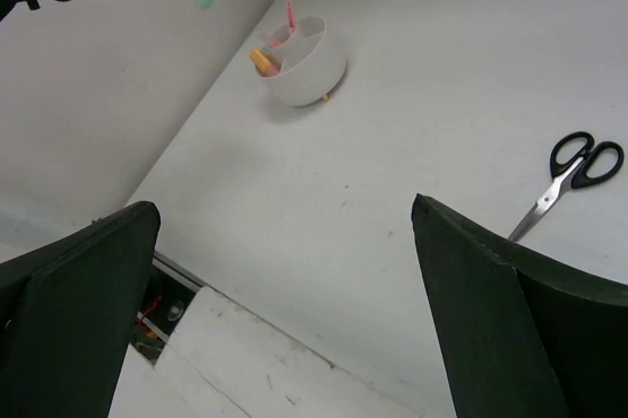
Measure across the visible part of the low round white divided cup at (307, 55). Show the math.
Actual size ~ 14.1 cm
Endpoints: (269, 89), (334, 33)
Size in the image = sqrt((334 - 269)**2 + (89 - 33)**2) = 86 px
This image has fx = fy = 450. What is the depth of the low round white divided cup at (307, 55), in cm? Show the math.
Distance from the camera = focal length * actual size / size in the image = 450 * 14.1 / 86 = 73.8 cm
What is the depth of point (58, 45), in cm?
85.3
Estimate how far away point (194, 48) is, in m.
1.05
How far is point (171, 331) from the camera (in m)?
0.64
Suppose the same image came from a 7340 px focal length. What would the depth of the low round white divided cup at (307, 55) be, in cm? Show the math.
Distance from the camera = focal length * actual size / size in the image = 7340 * 14.1 / 86 = 1203.4 cm
